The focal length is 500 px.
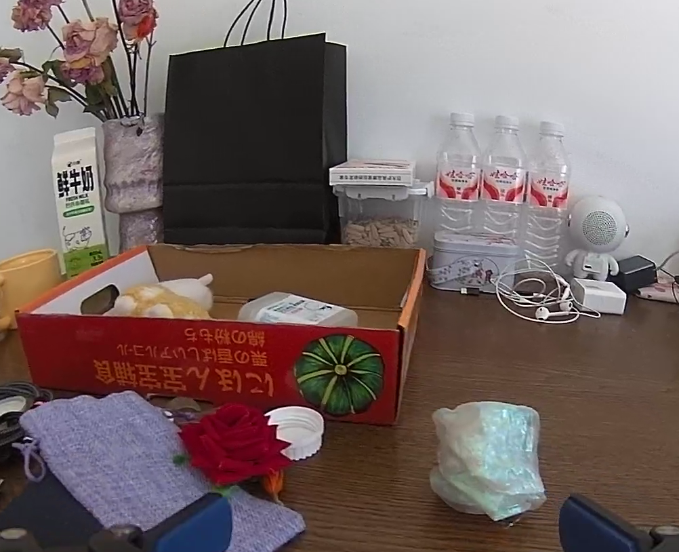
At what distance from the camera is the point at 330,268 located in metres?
0.54

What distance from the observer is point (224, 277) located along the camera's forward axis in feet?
1.86

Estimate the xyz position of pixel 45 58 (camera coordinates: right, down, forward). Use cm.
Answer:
(-60.0, -47.1, 83.3)

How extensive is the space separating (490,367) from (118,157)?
60.8 centimetres

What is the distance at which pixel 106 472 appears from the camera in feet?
0.69

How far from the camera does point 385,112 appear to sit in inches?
27.99

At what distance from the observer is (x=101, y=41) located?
59.1cm

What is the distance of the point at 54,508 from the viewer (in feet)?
0.60

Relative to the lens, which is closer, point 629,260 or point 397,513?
point 397,513

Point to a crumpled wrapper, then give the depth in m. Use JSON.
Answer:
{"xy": [489, 456], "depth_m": 0.217}

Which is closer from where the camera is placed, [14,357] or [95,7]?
[14,357]

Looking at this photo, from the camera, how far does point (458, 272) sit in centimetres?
60.7

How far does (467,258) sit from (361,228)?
5.48 inches

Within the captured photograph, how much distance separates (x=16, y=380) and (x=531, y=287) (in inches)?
23.33

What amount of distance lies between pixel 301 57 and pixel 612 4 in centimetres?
44.9

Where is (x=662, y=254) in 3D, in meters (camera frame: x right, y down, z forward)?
(0.478, -0.053, 0.649)

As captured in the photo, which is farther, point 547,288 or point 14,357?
point 547,288

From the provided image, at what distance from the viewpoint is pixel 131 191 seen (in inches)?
28.20
